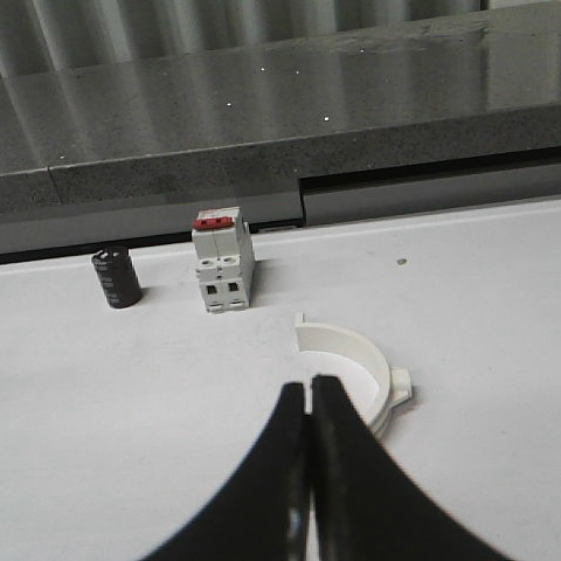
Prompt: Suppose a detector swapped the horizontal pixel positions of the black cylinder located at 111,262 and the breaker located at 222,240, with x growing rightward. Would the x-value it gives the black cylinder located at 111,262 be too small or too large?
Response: too large

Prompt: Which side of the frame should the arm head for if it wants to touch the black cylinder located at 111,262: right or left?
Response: left

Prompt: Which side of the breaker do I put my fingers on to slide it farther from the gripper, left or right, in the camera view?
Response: right

